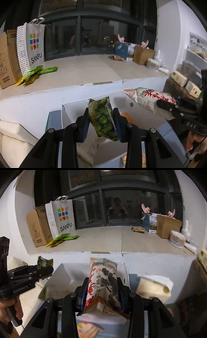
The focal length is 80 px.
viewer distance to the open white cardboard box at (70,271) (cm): 36.8
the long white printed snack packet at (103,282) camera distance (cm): 9.4
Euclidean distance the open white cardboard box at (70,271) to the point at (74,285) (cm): 7.2
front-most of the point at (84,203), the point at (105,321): point at (105,321)
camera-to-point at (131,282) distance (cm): 34.4
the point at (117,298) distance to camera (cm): 8.0
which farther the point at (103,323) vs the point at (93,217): point at (93,217)
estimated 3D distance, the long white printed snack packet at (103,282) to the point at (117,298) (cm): 2.6
